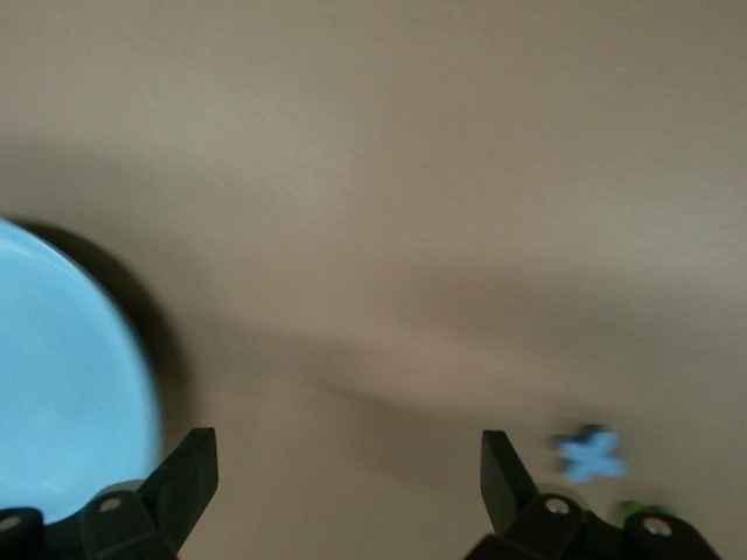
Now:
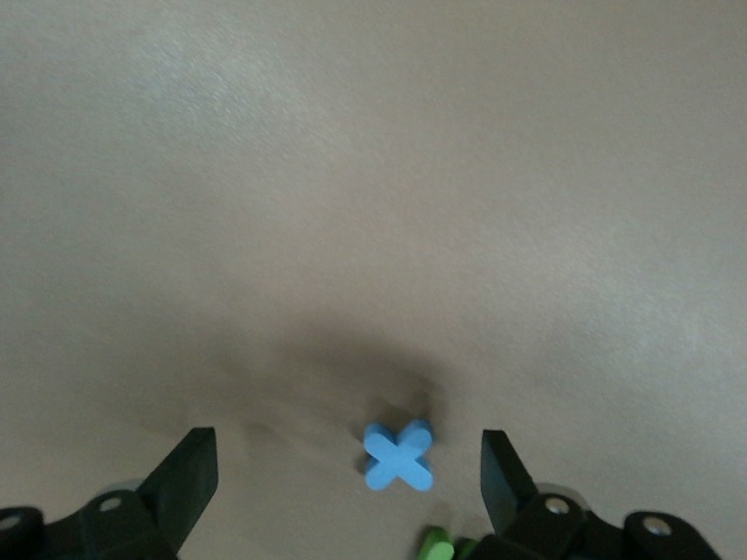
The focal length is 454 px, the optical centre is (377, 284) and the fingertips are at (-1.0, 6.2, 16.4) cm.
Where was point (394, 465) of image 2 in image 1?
[591, 462]
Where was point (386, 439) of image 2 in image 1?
[580, 445]
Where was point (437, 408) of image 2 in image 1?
[614, 418]
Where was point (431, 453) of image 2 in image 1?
[622, 448]
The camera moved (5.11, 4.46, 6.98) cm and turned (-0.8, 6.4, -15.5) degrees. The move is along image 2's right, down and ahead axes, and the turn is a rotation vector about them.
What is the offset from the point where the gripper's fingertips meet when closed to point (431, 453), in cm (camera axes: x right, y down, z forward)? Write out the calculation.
In image 1: (622, 448)
Lens distortion: small
With the camera's turn undone = (622, 448) rotated by (0.8, -6.4, 15.5) degrees = (511, 483)
Disparity in x = 511 - 431 = 80 px
Pixels from centre = 511 - 377 = 134 px
Depth = (focal length * move right - pixels from centre * move ahead) / disparity = (454 * 5.11 - 134 * 6.98) / 80 = (2319.94 - 935.32) / 80 = 1384.62 / 80 = 17.3 cm
Right of the camera = (x - centre x) * depth / focal length = (431 - 377) * 17.3 / 454 = 2.1 cm
Down from the camera = (y - centre y) * depth / focal length = (453 - 284) * 17.3 / 454 = 6.4 cm
Offset = (right, down, depth) - fingertips = (2.1, 6.4, 17.3) - (-1.0, 6.2, 16.4) = (3.1, 0.2, 0.9) cm
Between the fingers? maybe
